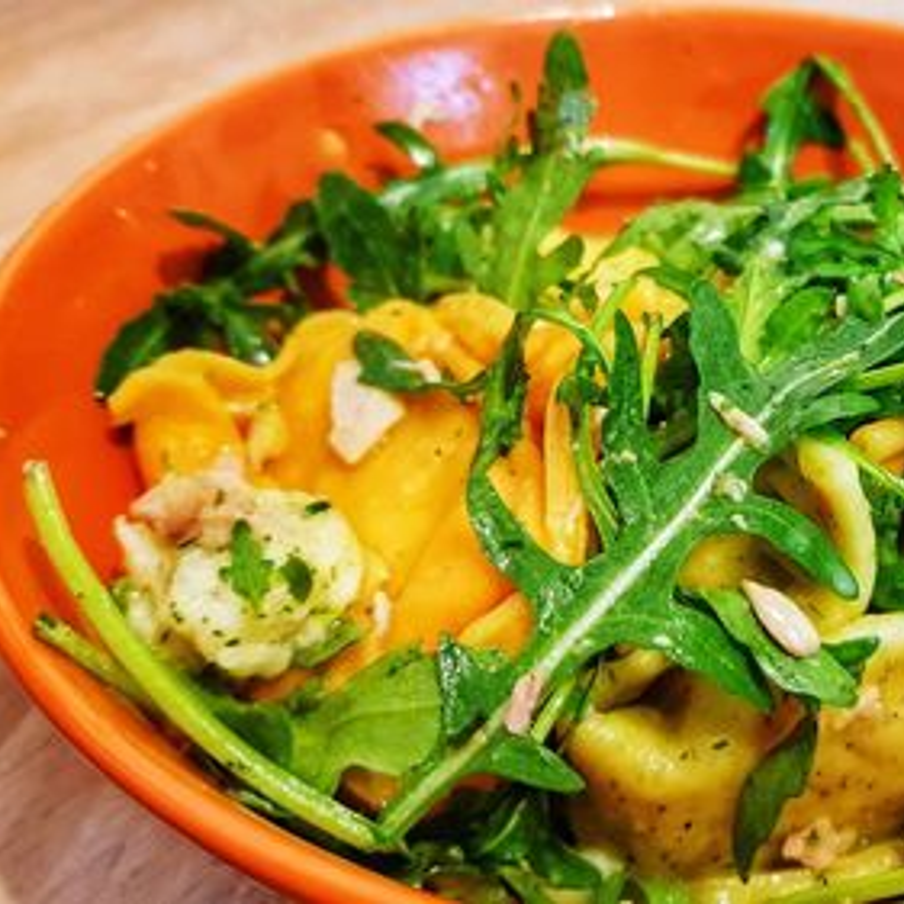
> Measure how far the mozzarella piece near column 220, row 609 and the arugula leaf near column 545, row 184 are from each other.
9.3 cm
> How wide is the mozzarella piece near column 220, row 609, for grasping purposes?
3.1 cm
